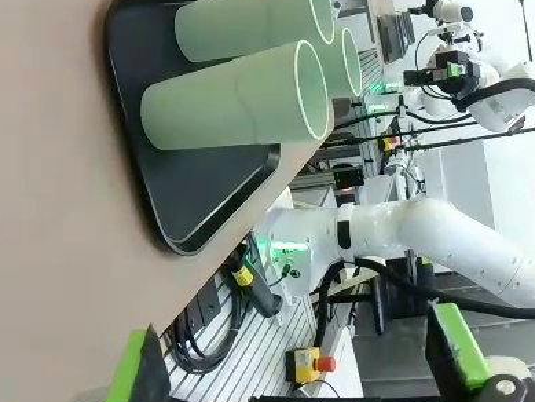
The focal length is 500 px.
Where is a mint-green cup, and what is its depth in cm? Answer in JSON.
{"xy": [282, 10], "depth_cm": 46.7}
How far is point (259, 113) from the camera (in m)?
0.40
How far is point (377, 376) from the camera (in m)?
3.63
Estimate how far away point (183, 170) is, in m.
0.50
